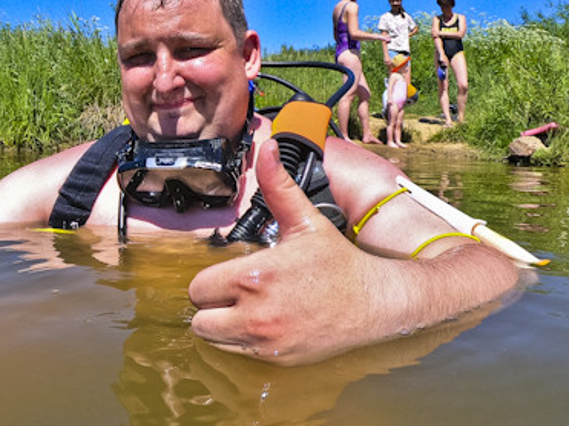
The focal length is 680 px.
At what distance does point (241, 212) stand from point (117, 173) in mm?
542

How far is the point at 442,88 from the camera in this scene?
35.2 ft

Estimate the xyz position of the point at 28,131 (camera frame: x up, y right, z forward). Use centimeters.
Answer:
(114, -357, 910)

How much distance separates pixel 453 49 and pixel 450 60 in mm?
345

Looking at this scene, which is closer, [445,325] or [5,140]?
[445,325]

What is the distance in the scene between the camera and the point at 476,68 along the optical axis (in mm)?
14262

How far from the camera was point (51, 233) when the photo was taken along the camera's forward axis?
274 cm

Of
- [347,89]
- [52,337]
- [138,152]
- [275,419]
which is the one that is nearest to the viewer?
[275,419]

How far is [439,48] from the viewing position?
1026 centimetres

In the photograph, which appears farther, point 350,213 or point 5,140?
point 5,140

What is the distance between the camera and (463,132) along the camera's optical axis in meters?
10.1

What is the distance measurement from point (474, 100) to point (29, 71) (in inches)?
284

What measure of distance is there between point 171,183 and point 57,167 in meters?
0.67

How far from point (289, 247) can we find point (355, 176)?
1.31 meters

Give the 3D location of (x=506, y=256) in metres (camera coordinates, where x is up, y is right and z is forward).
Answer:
(-0.14, 0.71, 2.30)

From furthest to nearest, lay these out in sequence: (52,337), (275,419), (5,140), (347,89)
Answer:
(5,140)
(347,89)
(52,337)
(275,419)

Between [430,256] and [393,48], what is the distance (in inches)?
317

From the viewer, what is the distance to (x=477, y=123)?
977 centimetres

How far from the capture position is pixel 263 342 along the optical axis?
1387 millimetres

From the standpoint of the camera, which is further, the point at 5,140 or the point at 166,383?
the point at 5,140

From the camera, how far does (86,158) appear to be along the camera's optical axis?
9.14 feet

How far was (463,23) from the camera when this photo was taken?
10087 millimetres

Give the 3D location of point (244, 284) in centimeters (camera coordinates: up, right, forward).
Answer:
(-14, -8, 135)
